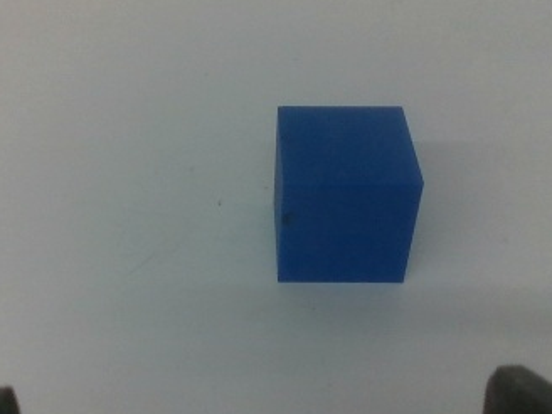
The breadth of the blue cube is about 4.9 cm.
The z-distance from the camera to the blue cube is 25.7 cm.
